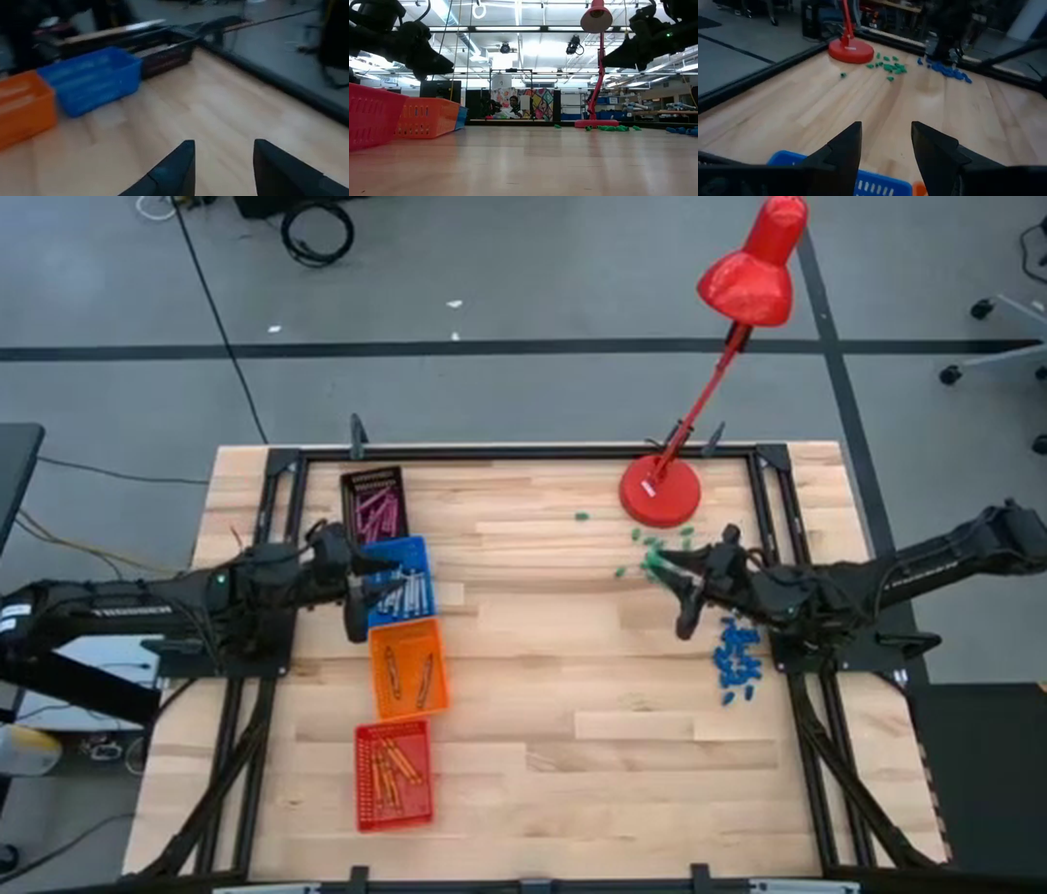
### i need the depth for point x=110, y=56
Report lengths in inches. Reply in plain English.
Looks like 21.8 in.

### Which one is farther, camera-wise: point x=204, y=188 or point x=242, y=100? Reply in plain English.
Point x=242, y=100, by depth.

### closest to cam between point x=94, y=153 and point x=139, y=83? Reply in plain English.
Point x=94, y=153, it seems.

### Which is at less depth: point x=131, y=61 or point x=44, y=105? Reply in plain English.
The nearer one is point x=44, y=105.

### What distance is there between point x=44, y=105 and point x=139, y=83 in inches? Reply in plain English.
It comes to 6.2 in.

